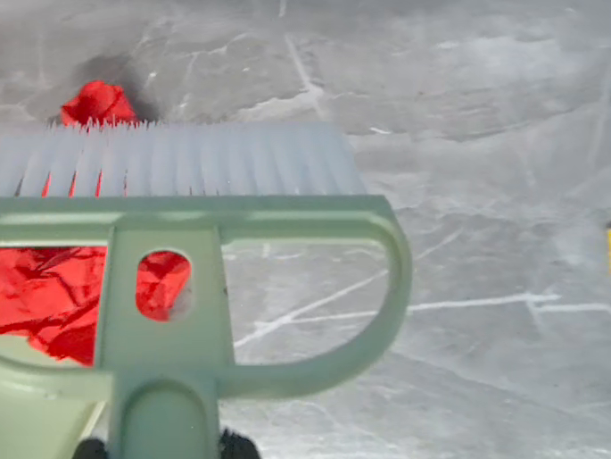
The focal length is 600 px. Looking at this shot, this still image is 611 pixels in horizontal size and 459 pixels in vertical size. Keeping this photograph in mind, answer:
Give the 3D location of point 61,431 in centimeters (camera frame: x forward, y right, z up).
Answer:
(25.2, -10.5, -7.9)

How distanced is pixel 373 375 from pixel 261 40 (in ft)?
0.390

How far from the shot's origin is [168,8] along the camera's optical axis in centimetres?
22.1

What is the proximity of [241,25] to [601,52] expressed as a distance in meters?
0.116

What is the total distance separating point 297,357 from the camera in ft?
0.774

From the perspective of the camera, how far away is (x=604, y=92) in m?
0.212

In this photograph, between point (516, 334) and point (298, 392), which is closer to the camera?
point (298, 392)

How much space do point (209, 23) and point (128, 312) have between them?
146mm

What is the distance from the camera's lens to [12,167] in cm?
12.3

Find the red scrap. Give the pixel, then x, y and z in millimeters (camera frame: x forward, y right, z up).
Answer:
[44,292], at (238, -109, -25)

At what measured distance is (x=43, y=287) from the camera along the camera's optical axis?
23.8cm

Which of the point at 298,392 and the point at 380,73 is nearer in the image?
the point at 298,392

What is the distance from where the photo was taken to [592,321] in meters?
0.223

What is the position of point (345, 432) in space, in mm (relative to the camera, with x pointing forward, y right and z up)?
(238, 10, -66)

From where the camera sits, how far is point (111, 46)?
22.5 cm

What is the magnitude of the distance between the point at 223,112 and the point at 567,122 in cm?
11.3

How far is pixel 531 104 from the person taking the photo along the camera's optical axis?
0.703 feet
